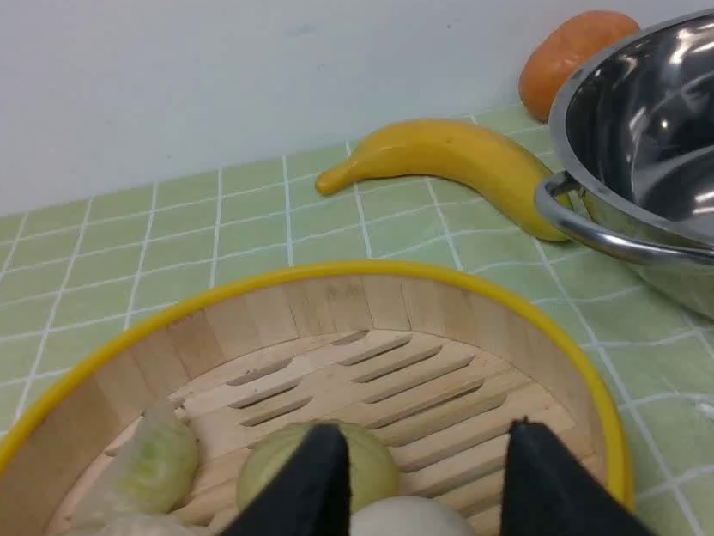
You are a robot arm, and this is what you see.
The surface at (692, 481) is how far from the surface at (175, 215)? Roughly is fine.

My estimate is 37 centimeters.

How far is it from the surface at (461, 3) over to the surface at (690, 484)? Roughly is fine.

Best guess: 37 centimeters.

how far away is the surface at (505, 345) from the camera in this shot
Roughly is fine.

About 35 centimeters.

